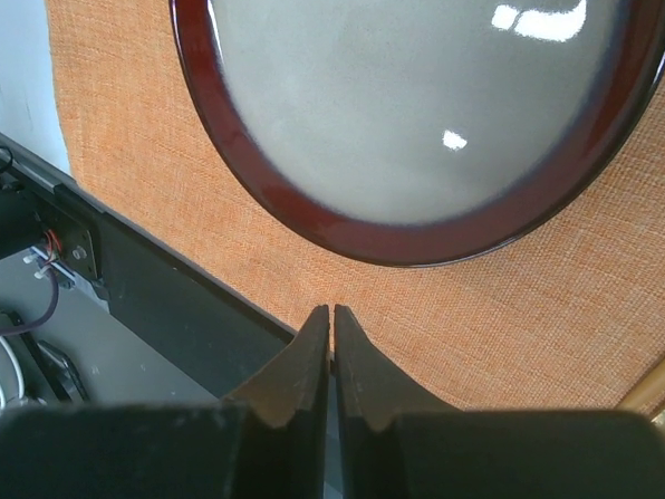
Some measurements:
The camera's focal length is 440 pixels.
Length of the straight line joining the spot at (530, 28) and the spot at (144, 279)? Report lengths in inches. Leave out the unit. 14.1
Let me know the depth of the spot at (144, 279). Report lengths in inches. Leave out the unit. 15.5
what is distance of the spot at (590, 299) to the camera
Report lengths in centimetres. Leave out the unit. 18.3
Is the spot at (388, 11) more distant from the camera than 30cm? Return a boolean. false
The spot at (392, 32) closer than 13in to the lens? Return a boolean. true
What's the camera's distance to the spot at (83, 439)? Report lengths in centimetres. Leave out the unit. 4.0
